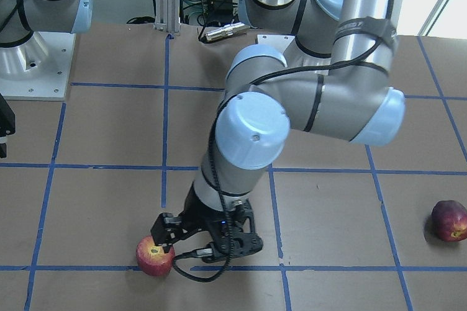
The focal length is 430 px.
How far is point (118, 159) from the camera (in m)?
0.979
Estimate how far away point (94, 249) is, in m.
0.867
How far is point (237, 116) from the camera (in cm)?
45.9
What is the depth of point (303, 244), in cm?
89.4
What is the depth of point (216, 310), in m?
0.817
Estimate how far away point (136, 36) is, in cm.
117.8
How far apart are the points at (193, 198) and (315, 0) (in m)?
0.611
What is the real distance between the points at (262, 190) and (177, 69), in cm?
41.3
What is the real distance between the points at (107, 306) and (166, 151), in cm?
37.5
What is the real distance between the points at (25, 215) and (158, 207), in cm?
27.4
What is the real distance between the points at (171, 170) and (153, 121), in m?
0.145
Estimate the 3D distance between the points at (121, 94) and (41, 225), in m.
0.390
